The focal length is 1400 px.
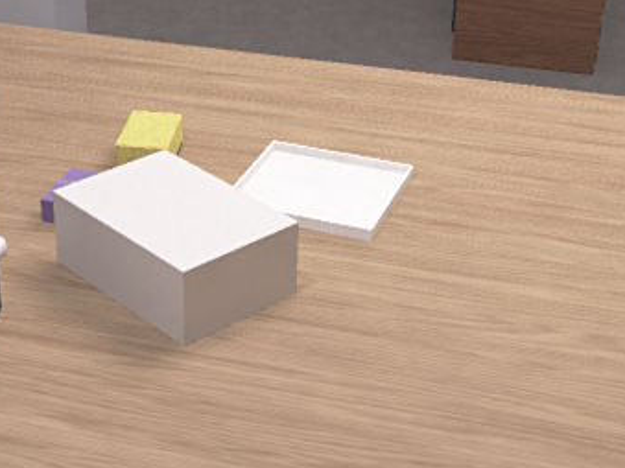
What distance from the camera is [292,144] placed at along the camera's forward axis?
157.4cm

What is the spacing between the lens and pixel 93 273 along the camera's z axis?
1.32 meters

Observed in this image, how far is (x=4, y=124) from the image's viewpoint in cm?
163.0

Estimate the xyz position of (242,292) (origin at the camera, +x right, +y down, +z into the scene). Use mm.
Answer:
(-64, 53, 1269)

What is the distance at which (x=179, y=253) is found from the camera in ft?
4.03

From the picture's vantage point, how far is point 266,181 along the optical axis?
151.8cm

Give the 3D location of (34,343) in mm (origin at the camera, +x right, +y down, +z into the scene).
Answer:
(-249, 98, 1238)

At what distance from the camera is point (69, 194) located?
4.325ft

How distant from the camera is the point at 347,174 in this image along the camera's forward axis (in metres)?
1.54

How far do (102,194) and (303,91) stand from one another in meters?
0.48

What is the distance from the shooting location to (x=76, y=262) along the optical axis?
1.33 meters

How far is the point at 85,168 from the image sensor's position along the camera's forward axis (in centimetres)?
153.8

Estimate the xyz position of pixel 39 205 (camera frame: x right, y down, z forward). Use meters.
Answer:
(-0.287, -0.030, 1.461)
